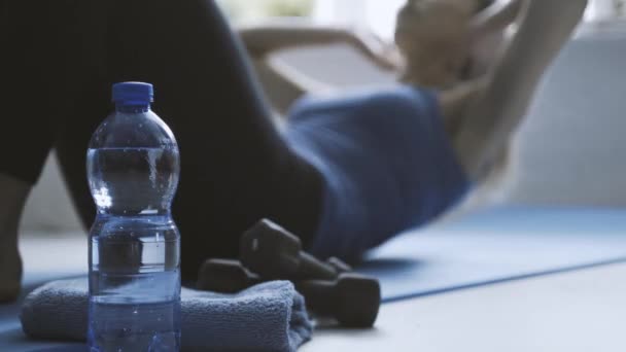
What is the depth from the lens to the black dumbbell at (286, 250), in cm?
175.9
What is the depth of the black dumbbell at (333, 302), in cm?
176.7
